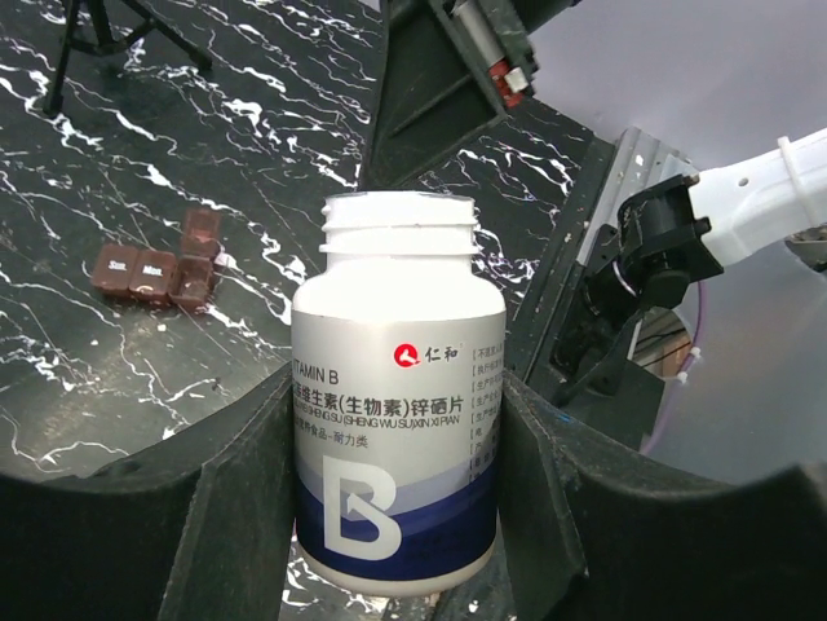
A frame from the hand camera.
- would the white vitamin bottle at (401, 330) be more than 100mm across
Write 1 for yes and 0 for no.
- 0
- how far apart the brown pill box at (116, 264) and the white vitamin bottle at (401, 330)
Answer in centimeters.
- 37.6cm
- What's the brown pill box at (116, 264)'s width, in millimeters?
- 28mm
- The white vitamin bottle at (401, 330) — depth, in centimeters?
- 9.9cm
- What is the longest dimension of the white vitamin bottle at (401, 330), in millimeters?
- 83mm
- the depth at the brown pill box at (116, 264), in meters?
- 0.396m
